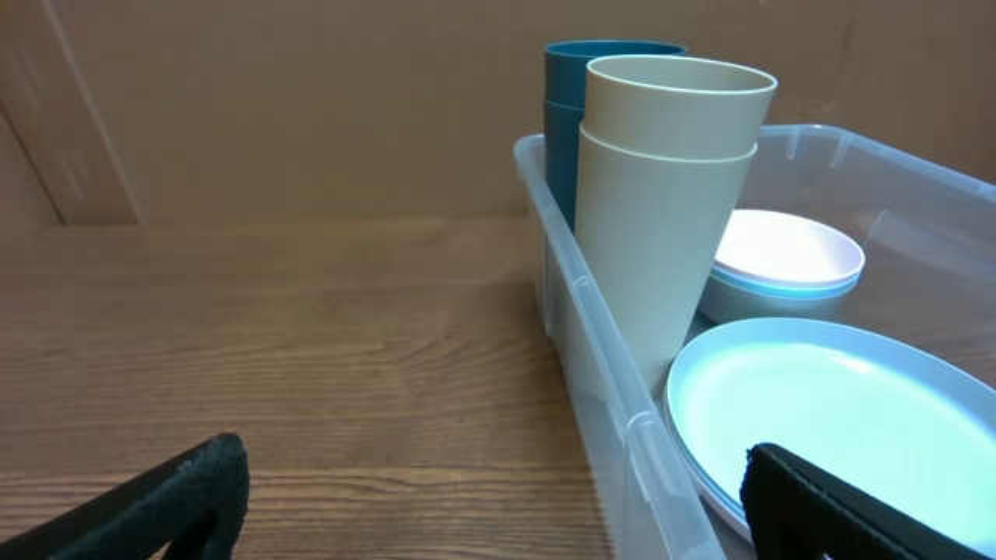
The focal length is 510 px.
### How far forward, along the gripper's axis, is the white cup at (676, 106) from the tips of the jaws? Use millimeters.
158 millimeters

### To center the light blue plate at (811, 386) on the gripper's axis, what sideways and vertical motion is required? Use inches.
right: 7.9 inches; down: 5.1 inches

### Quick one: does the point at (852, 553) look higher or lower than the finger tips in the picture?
lower

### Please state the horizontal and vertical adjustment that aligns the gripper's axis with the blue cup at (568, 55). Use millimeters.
right: 41 millimeters; up: 61 millimeters

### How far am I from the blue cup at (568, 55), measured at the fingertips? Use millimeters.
275 millimeters

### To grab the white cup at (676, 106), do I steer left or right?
right

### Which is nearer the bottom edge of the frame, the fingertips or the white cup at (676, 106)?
the fingertips

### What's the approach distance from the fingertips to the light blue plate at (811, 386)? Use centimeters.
19.0 centimeters

